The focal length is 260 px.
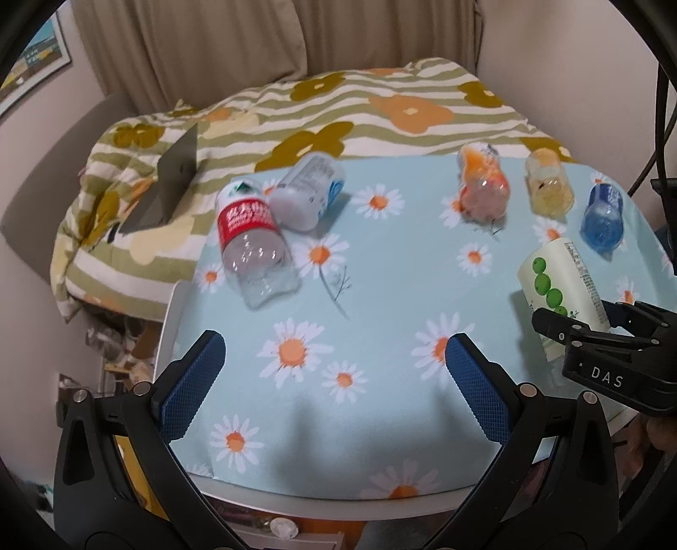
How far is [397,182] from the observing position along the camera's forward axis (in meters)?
0.312

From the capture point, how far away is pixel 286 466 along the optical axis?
15.5cm

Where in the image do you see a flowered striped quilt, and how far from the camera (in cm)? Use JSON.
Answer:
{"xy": [381, 110], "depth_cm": 73.4}

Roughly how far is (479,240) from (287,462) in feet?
0.913

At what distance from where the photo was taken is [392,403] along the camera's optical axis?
178 mm

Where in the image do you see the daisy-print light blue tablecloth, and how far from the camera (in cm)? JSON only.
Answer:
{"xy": [381, 406], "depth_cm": 17.8}

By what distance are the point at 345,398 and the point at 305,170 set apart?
0.217 meters

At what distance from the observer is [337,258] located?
26.1cm

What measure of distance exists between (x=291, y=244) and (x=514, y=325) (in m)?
0.241

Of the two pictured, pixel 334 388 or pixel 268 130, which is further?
pixel 268 130

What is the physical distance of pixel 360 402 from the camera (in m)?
0.183

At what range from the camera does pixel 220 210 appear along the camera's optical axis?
24.8 centimetres

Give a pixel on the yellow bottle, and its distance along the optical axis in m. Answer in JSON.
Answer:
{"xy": [548, 184], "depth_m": 0.220}

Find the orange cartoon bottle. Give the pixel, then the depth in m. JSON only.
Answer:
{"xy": [482, 188], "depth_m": 0.224}

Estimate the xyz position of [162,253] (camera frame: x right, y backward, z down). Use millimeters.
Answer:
(-462, -583, -15)

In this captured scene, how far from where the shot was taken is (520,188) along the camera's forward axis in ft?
0.932

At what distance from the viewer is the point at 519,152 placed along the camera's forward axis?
1.506ft

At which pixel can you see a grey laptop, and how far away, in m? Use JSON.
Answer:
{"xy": [169, 186], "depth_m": 0.601}

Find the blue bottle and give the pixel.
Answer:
(603,218)

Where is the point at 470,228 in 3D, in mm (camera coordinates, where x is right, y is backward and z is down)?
(147, -259, -34)

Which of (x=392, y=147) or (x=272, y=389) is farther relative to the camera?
(x=392, y=147)

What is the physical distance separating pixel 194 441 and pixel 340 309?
0.191m

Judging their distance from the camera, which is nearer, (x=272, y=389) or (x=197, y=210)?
(x=272, y=389)
